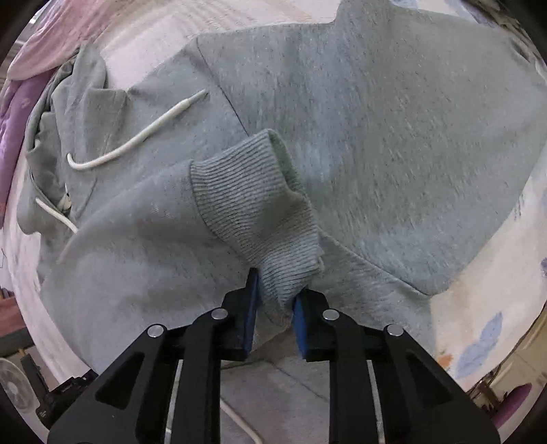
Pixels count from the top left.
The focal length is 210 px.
Find the depth of the surface at 209,270. Use mm. Answer in JSON.
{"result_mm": 107}
How far from the camera would you say the surface at 440,320 is in mm? Answer in JSON.
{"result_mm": 78}
What depth would a depth sensor at the camera report for the surface at 286,158 in mm? Answer in JSON.
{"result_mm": 82}
As seen in the photo, which lies farther from the camera: the surface at 232,352 or the surface at 261,315? Answer in JSON.
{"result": "surface at 261,315"}
does the surface at 223,201 sit further than 220mm away from the lens
Answer in JSON.
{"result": false}
